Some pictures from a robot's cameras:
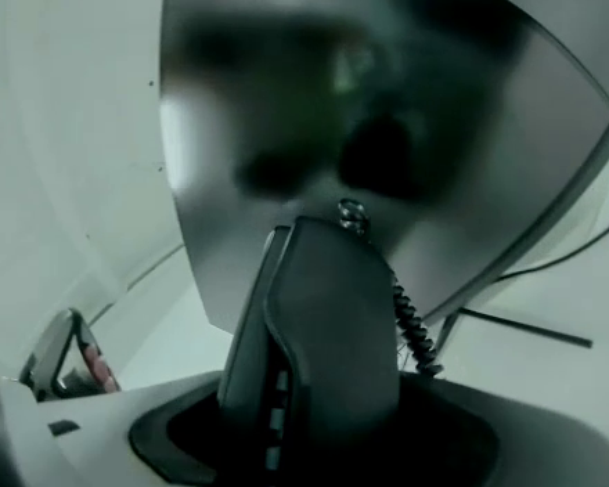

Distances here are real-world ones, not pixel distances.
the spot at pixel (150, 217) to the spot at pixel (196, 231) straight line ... 313.4cm
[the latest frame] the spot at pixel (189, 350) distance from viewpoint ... 203.1cm
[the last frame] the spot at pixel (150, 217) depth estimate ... 261.5cm
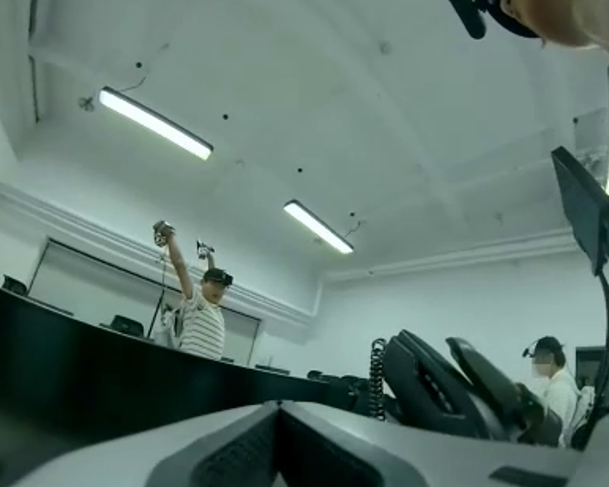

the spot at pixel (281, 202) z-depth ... 359.1cm
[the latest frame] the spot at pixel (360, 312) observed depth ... 385.1cm
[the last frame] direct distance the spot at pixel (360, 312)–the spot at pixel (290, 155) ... 266.4cm
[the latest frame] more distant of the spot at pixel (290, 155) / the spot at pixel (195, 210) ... the spot at pixel (195, 210)
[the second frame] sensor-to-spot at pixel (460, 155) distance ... 233.4cm
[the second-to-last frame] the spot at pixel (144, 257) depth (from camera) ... 272.4cm
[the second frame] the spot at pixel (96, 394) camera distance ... 20.9cm
